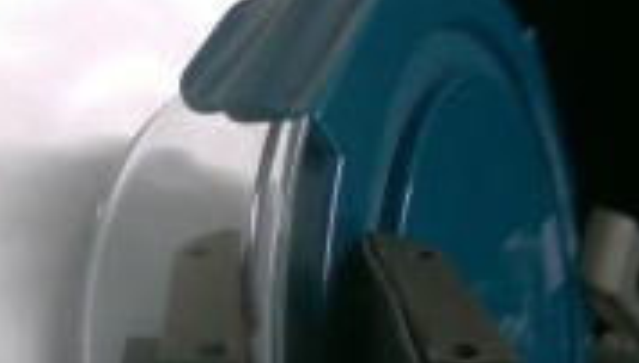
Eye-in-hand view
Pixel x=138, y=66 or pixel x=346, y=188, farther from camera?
pixel x=138, y=66
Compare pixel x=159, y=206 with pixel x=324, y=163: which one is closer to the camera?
pixel x=324, y=163
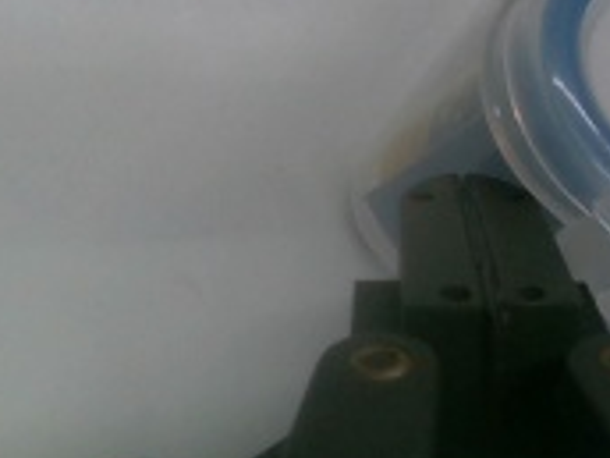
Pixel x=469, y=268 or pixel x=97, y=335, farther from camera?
pixel x=97, y=335
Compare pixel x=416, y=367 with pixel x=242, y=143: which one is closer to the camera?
pixel x=416, y=367
